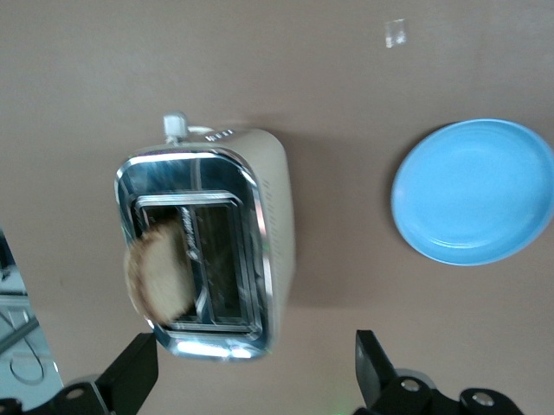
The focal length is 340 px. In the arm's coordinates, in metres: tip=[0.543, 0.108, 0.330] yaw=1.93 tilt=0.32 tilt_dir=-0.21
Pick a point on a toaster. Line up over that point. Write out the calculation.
Toaster: pixel (222, 179)
Spot straight below the gripper: (313, 171)
Gap right in the image ≈ -0.070 m
Gap up in the image ≈ 0.036 m, after correcting for the viewing angle (in raw pixels, the point is below the landing spot)
Image right, in the arm's axes = (cos(yaw), sin(yaw)) = (cos(1.93), sin(1.93)) = (-0.352, 0.936)
Image up, in the arm's axes = (-sin(yaw), cos(yaw)) = (-0.936, -0.352)
Move = gap right × image right + gap up × image up = -0.070 × (-0.352, 0.936) + 0.036 × (-0.936, -0.352) = (-0.009, -0.078) m
Target = tip + move = (0.543, 0.108) + (-0.009, -0.078) = (0.534, 0.030) m
Distance to move = √((-0.009)² + (-0.078)²) = 0.079 m
Lined up before moving (within 0.02 m)? 0.079 ≥ 0.02, so no
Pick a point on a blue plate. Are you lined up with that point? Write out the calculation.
Blue plate: pixel (473, 186)
Spot straight below the gripper: (313, 171)
Gap right in the image ≈ 0.213 m
Gap up in the image ≈ -0.013 m
Image right, in the arm's axes = (cos(yaw), sin(yaw)) = (cos(1.93), sin(1.93)) = (-0.352, 0.936)
Image up, in the arm's axes = (-sin(yaw), cos(yaw)) = (-0.936, -0.352)
Move = gap right × image right + gap up × image up = 0.213 × (-0.352, 0.936) + (-0.013) × (-0.936, -0.352) = (-0.063, 0.204) m
Target = tip + move = (0.543, 0.108) + (-0.063, 0.204) = (0.480, 0.312) m
Distance to move = √((-0.063)² + 0.204²) = 0.214 m
Lined up (within 0.02 m)? 0.214 ≥ 0.02, so no
